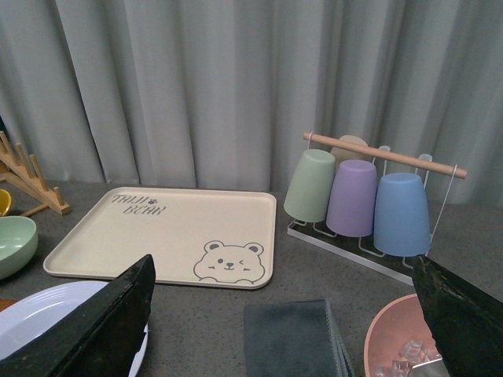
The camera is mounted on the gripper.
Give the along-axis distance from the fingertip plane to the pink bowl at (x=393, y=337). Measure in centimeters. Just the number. 14.3
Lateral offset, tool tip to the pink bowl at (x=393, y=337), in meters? 0.149 to the right
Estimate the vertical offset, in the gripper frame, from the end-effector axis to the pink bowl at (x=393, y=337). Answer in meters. 0.243 down
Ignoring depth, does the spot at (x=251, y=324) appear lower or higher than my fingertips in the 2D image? lower
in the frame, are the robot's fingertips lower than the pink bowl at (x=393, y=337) no
